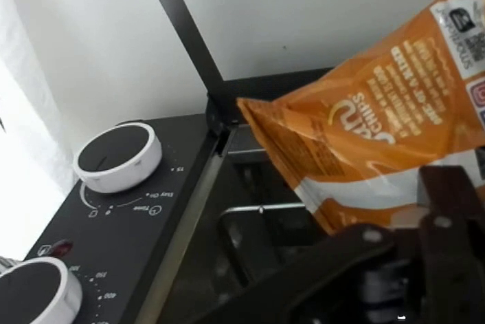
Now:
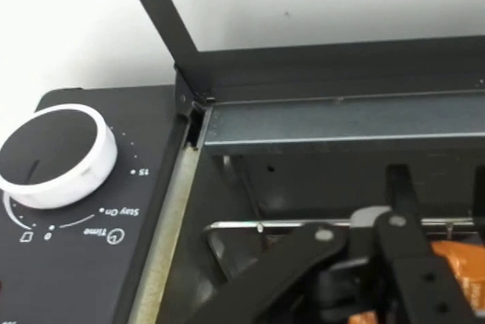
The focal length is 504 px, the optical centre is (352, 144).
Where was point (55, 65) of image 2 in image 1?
[125, 106]
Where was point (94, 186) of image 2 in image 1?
[143, 177]
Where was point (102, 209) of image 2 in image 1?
[147, 194]
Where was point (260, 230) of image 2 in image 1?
[261, 211]
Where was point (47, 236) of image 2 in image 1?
[107, 213]
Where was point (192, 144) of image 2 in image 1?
[218, 153]
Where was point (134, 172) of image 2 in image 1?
[173, 169]
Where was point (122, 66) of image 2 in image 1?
[174, 105]
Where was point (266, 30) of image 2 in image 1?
[272, 64]
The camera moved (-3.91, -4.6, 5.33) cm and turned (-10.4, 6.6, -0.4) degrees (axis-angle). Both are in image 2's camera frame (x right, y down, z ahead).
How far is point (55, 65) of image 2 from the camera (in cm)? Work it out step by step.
Match in image 1: (125, 106)
Lens distortion: small
Without the rotation = (125, 106) rotated by (10.4, -6.6, 0.4) degrees = (43, 4)
Parallax in y = 4 - 65 = -61 px
Pixels from centre = 4 - 144 = -140 px
Depth = (focal length · move down - pixels from centre · move ahead) / parallax = (504 · (-4.6) - (-140) · 5.33) / (-61) = (-2318.4 - (-746.2)) / (-61) = -1572.2 / (-61) = 25.8 cm
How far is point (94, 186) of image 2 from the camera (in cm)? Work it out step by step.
Match in image 1: (143, 177)
Lens distortion: small
Without the rotation = (143, 177) rotated by (10.4, -6.6, 0.4) degrees = (70, 83)
Parallax in y = 83 - 186 = -103 px
Pixels from centre = 83 - 144 = -61 px
Depth = (focal length · move down - pixels from centre · move ahead) / parallax = (504 · (-4.6) - (-61) · 5.33) / (-103) = (-2318.4 - (-325.13)) / (-103) = -1993.27 / (-103) = 19.4 cm
